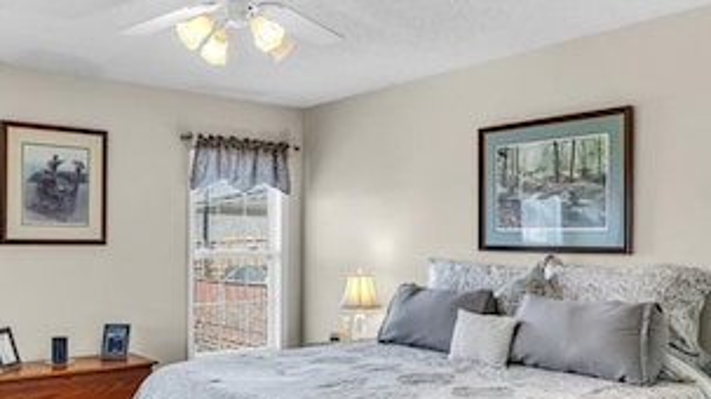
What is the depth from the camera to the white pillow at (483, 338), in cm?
347.1
